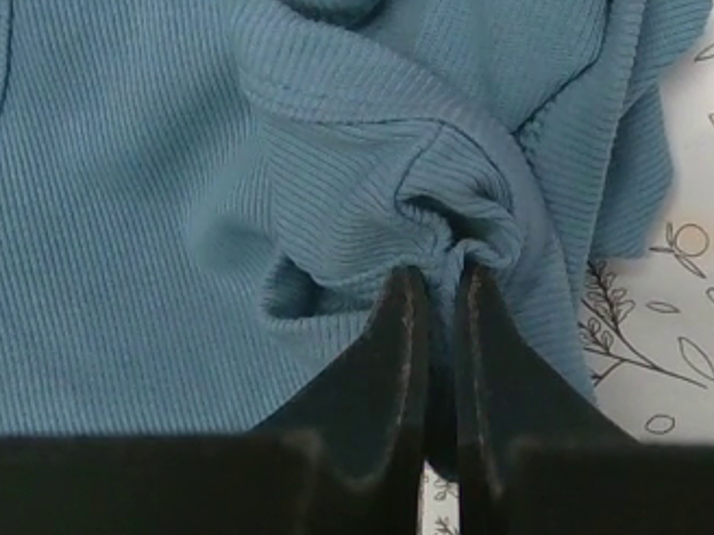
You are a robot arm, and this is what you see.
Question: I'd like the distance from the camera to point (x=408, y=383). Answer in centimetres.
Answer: Approximately 9.5 centimetres.

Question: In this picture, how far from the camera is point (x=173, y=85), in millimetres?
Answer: Approximately 190 millimetres.

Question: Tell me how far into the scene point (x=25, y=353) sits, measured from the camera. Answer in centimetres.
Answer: Approximately 21.9 centimetres.

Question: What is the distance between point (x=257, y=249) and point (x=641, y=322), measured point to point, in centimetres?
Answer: Approximately 8.6 centimetres.

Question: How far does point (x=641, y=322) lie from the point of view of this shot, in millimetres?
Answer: Approximately 181 millimetres.

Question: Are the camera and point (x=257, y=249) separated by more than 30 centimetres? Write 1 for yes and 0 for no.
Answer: 0

